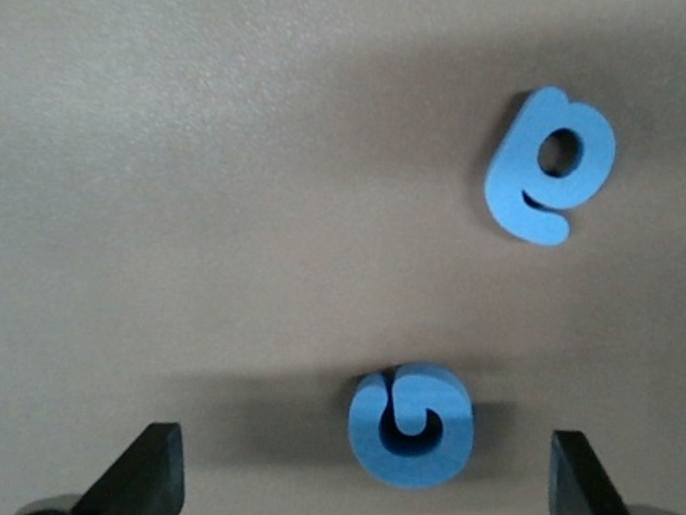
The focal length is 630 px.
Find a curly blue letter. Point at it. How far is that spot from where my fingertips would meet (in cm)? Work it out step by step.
Where the fingertips would meet: at (366, 459), depth ≈ 16.4 cm
Curly blue letter: at (411, 428), depth ≈ 15.9 cm
Ahead = object depth - fingertip depth = 15.9 - 16.4 = -0.5 cm
Right of the fingertips ≈ 1.2 cm
Down from the fingertips ≈ -1.0 cm
Total distance = sqrt(ahead^2 + right^2 + down^2) = sqrt((-0.5)^2 + 1.2^2 + (-1.0)^2) = 1.6 cm
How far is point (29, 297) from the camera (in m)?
0.164
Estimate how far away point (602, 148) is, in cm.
14.1
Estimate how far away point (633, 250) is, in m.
0.152
